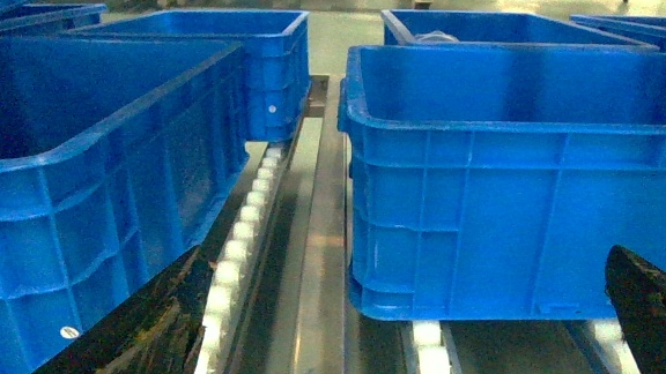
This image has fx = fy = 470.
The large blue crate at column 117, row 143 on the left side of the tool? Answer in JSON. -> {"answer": true}
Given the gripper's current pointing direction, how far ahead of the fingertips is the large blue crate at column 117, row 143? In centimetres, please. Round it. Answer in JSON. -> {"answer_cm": 18}
